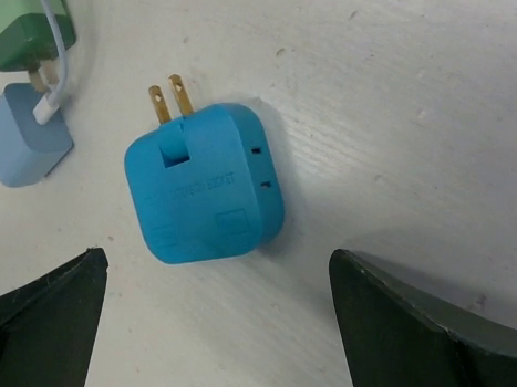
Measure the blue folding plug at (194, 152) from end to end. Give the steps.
True size: about 7.6 cm
Edge pixels: (174, 75), (223, 257)
Size in pixels = sqrt((223 - 174)^2 + (257 - 75)^2) = 188 px
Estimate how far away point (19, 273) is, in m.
0.309
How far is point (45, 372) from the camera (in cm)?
9.8
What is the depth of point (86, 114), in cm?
22.3
